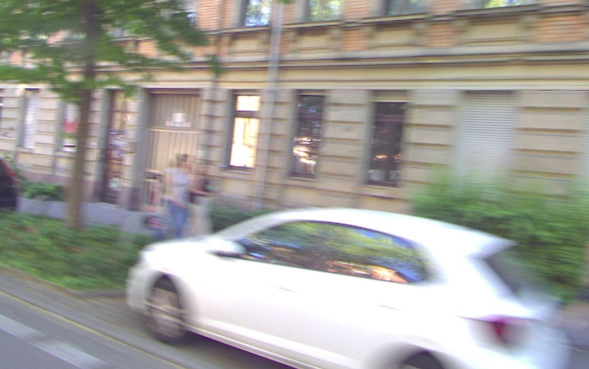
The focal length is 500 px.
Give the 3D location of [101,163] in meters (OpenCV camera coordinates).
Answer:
(-6.18, -0.65, 16.01)

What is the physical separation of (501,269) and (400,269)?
0.73 meters

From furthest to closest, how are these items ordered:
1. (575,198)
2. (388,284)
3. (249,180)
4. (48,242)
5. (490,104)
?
(249,180)
(490,104)
(575,198)
(48,242)
(388,284)

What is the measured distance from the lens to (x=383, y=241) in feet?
13.2

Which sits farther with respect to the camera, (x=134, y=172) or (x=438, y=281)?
(x=134, y=172)

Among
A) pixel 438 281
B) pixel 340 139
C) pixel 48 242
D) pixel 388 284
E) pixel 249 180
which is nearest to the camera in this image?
pixel 438 281

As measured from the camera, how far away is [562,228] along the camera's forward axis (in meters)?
7.59

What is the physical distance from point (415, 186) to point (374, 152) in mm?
2778

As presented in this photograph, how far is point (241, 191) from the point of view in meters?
12.9

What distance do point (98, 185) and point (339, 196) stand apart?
8642mm

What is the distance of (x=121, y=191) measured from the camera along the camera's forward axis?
49.7 feet

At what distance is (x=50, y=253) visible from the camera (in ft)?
21.5

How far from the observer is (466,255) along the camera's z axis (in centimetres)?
354

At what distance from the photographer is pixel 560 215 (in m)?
7.69

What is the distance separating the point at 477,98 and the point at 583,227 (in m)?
3.57

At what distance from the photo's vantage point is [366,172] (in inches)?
445

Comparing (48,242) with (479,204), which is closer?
(48,242)

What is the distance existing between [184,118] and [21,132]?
26.2ft

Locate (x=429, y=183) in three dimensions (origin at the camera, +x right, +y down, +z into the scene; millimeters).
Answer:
(2750, -5, 10111)

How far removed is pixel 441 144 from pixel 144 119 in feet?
29.4

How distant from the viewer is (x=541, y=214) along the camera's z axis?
8.00 meters

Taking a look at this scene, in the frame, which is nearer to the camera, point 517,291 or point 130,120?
point 517,291

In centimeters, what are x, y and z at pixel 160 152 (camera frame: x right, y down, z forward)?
(-415, -95, 1553)
